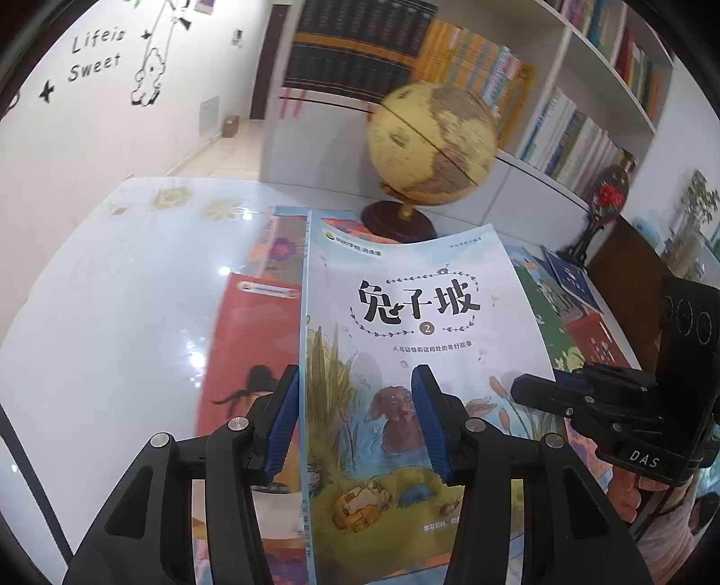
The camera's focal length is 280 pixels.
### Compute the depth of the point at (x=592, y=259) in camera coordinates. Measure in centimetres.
Estimated at 69.4 centimetres.

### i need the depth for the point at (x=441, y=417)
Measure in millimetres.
Roughly 81 millimetres.

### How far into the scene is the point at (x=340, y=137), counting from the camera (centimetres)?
The point at (x=340, y=137) sits about 43.7 centimetres away.

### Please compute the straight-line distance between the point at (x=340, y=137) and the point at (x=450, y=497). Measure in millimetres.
About 519 millimetres apart.

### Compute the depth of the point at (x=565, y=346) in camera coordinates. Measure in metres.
It's roughly 0.341 metres from the lens.

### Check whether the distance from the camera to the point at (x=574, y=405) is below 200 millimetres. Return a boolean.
true

